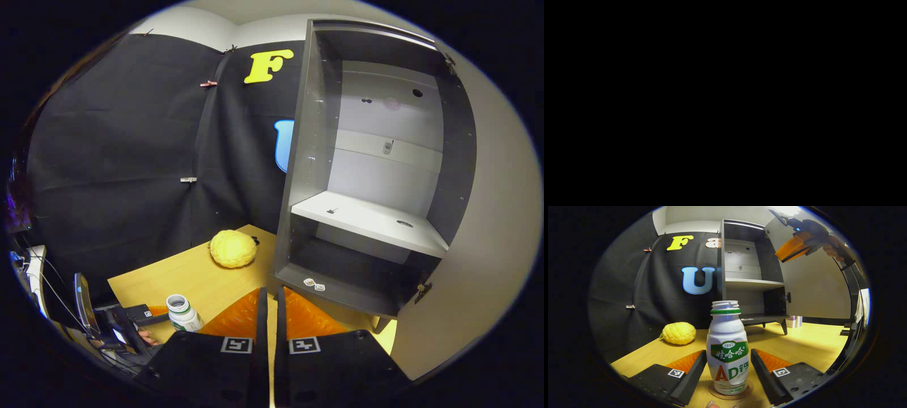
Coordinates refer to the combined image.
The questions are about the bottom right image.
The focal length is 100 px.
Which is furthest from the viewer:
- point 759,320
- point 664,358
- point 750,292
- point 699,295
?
point 699,295

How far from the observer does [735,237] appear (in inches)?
26.11

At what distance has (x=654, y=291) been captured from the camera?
663 millimetres

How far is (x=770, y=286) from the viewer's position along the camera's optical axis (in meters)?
0.482

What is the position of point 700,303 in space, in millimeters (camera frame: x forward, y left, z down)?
(791, 229, -32)

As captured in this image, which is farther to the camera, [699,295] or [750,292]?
[699,295]

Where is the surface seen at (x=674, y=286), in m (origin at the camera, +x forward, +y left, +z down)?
(0.723, 0.466, -0.206)

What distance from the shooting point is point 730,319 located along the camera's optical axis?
11.1cm

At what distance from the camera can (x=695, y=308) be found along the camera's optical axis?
2.554ft

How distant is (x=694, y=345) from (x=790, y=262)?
708 mm

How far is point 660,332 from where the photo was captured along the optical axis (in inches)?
26.92

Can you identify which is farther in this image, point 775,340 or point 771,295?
point 771,295

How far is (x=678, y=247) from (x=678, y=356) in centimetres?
109.0

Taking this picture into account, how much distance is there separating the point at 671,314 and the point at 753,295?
2.312 feet

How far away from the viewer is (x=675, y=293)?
728mm

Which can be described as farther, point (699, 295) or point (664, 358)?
point (699, 295)

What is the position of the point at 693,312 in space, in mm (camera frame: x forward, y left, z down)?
(774, 292, 52)

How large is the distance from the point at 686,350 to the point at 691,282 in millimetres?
636

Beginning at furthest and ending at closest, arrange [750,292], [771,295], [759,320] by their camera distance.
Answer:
[750,292] → [771,295] → [759,320]

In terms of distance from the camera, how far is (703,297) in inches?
31.38

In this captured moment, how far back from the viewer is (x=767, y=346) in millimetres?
384

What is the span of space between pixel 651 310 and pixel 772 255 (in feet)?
3.632

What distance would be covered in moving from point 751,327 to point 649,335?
38.10 inches
